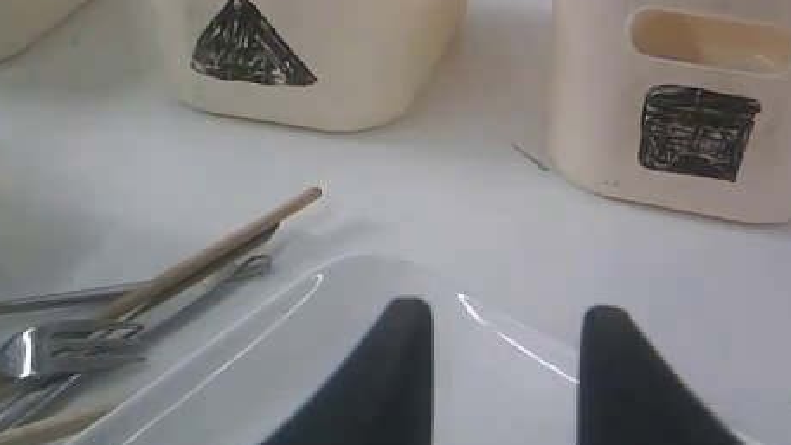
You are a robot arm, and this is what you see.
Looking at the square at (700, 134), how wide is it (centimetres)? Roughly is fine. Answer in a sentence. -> The width of the square at (700, 134) is 5 cm.
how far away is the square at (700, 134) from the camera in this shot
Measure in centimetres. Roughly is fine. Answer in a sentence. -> In camera coordinates, the square at (700, 134) has a depth of 40 cm.
